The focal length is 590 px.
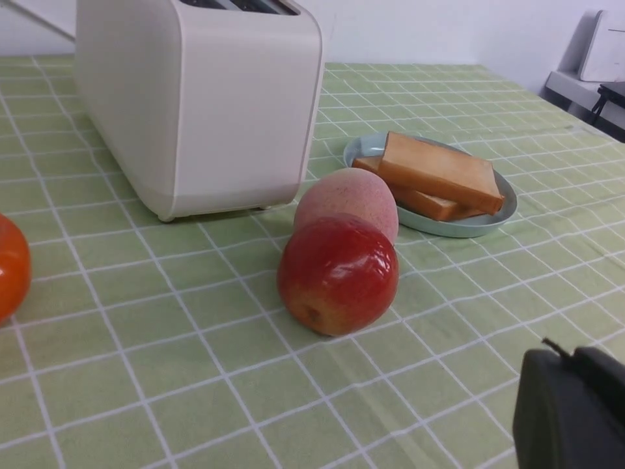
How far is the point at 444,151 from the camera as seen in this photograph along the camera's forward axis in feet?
1.834

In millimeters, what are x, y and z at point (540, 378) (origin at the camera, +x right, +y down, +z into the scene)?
(40, 25, 102)

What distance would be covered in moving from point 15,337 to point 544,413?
303mm

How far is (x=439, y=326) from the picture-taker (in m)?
0.416

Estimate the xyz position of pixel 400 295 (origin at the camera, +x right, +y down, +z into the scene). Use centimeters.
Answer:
(6.6, 4.5, 43.5)

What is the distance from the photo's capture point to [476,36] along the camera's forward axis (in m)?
1.042

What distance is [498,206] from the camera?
527 mm

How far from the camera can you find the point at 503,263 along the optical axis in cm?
50.4

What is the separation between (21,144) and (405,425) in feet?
1.190

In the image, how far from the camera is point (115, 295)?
0.366 metres

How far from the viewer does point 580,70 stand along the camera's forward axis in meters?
1.202

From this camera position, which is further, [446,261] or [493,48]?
[493,48]

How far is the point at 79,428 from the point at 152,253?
0.465ft

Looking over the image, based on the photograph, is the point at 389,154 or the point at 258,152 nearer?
the point at 258,152

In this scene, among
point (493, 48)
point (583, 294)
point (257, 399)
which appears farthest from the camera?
point (493, 48)

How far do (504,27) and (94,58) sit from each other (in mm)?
820

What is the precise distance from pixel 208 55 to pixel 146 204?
0.119 metres

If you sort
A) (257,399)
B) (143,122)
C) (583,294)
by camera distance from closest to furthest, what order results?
(257,399) < (143,122) < (583,294)

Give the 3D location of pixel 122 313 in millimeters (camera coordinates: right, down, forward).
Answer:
(-113, 47, 356)

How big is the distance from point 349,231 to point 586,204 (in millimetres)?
401

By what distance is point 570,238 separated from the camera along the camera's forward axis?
22.45 inches

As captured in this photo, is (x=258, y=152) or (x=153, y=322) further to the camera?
(x=258, y=152)

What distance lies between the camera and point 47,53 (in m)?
0.675
